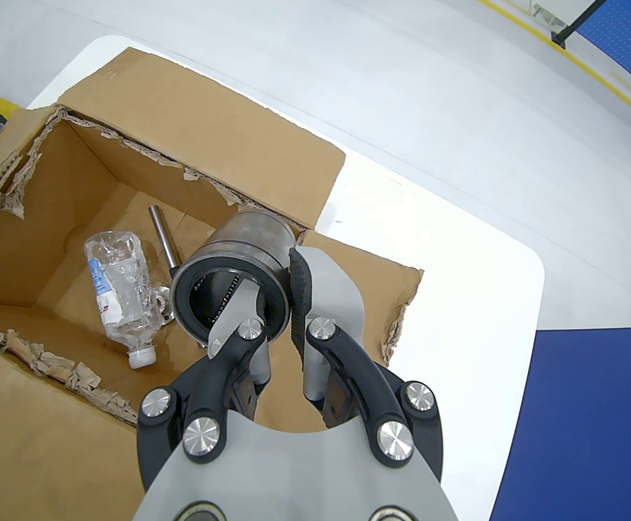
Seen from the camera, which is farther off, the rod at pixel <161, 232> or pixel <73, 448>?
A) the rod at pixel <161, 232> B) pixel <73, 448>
A
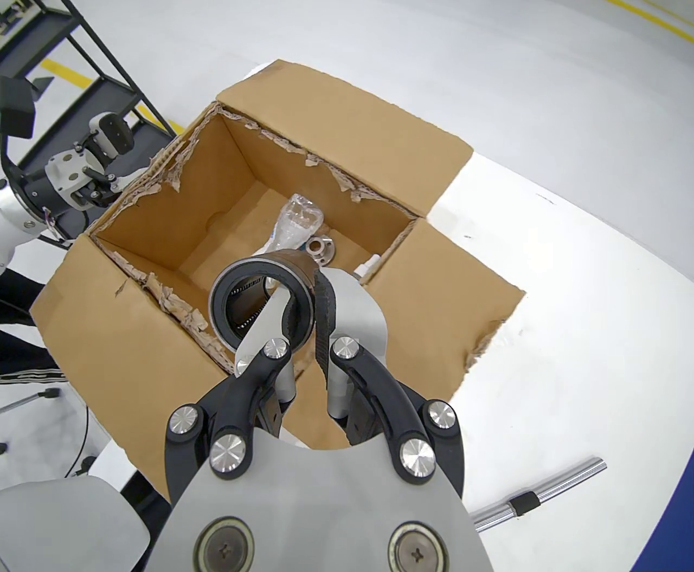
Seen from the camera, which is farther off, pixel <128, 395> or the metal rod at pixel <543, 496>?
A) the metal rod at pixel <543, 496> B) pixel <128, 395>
A
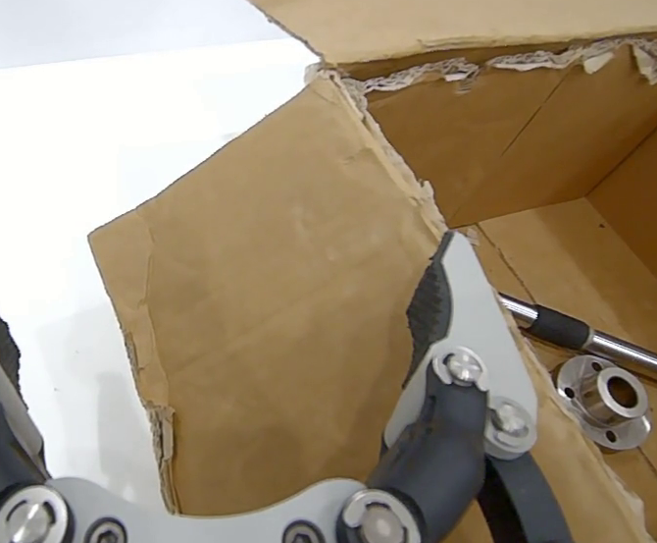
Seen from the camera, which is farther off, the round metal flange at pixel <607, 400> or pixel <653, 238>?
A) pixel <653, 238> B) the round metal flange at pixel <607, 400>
A
